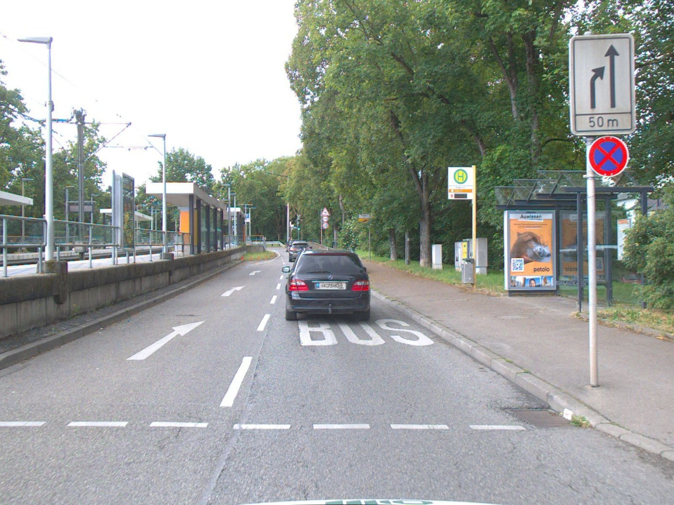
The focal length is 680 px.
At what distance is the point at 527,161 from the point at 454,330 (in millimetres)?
10853

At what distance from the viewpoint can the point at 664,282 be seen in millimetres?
12598

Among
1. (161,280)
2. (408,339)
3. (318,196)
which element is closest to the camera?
(408,339)

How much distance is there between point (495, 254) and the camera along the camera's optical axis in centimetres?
3301

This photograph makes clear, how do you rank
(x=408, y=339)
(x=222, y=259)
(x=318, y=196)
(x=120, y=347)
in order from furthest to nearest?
(x=318, y=196) → (x=222, y=259) → (x=408, y=339) → (x=120, y=347)

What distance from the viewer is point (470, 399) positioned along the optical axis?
23.6 ft

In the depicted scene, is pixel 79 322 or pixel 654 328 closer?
pixel 654 328

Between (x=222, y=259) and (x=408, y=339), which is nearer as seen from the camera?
(x=408, y=339)

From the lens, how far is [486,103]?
24719 mm

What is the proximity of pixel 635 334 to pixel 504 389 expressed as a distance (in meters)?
4.16

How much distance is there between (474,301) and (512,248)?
6.20 ft

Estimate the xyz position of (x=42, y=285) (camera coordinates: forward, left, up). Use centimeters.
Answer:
(1099, 473, -51)

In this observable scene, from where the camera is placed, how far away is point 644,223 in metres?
12.4

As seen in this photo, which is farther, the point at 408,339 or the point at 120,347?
the point at 408,339

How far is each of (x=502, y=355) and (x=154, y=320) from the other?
7789mm

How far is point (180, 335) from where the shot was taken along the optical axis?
11933 mm

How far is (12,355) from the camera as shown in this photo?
8.76 m

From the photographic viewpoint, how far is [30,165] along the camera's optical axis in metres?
72.0

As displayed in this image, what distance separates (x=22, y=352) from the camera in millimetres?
9169

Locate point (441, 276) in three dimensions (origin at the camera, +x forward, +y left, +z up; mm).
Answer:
(26111, -4030, -871)

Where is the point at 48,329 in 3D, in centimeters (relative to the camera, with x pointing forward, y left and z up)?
(1114, 470, -119)

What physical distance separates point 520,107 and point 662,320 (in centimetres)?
1118

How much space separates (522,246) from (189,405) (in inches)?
511
